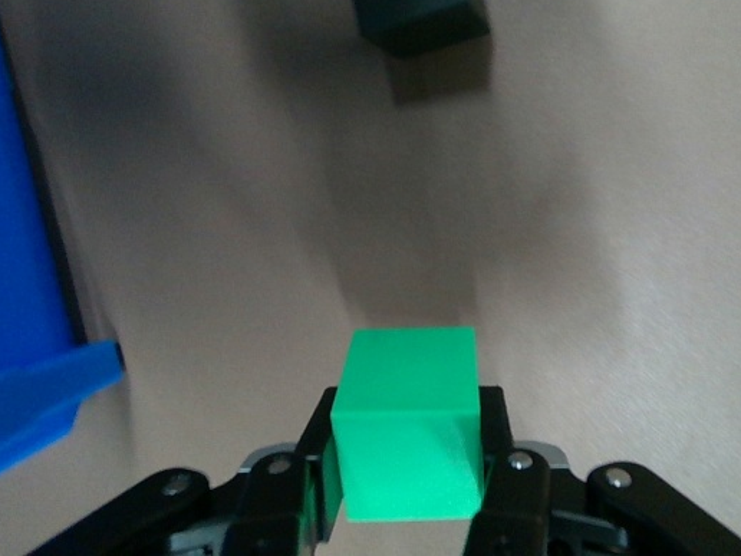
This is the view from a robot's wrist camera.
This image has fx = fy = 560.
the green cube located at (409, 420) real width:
3.4 cm
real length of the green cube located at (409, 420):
4.9 cm
